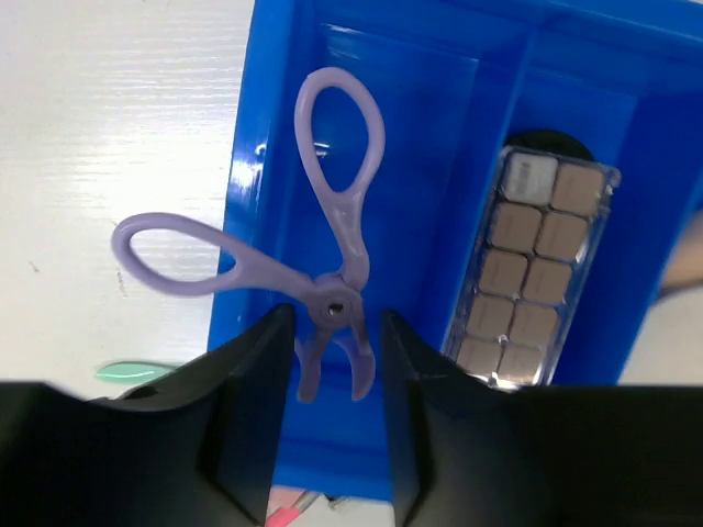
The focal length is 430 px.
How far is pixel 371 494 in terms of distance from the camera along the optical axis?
0.577 feet

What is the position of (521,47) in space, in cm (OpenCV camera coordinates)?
(6.2, -8.0, 15.6)

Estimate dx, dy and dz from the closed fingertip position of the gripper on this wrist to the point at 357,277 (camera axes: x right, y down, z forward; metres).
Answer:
(0.008, -0.013, 0.001)

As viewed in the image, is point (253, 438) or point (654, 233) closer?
point (253, 438)

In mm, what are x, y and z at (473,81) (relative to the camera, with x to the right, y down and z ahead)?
(58, -89, 205)

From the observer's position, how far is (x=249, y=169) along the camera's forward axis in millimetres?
138

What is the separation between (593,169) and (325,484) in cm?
17.1

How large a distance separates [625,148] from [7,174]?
0.311 m

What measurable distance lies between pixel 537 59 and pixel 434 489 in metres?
0.187

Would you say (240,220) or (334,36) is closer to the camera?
(240,220)

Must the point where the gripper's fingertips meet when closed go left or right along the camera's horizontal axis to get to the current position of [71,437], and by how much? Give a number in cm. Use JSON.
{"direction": "left", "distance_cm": 2.0}

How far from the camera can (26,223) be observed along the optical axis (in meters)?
0.224

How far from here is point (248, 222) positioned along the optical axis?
14.3 centimetres

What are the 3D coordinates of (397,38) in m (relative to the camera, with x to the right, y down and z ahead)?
(0.021, -0.106, 0.198)

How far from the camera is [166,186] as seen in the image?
22.0 centimetres

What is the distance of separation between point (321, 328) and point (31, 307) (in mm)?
188

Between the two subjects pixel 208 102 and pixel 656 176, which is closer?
pixel 656 176

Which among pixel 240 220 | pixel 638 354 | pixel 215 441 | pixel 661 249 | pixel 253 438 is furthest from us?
pixel 638 354

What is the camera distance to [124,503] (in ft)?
0.160

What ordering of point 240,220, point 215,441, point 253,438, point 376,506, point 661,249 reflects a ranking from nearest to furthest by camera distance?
point 215,441, point 253,438, point 240,220, point 661,249, point 376,506

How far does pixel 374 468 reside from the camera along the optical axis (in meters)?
0.182

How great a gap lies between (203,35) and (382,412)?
203mm

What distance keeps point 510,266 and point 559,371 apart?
71 mm

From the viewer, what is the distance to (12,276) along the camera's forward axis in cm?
23.2

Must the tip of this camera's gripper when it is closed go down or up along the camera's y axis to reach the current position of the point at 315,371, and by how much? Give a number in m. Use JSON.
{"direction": "down", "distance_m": 0.021}

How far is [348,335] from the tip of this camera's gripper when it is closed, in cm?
1.5

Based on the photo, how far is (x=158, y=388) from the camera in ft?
0.257
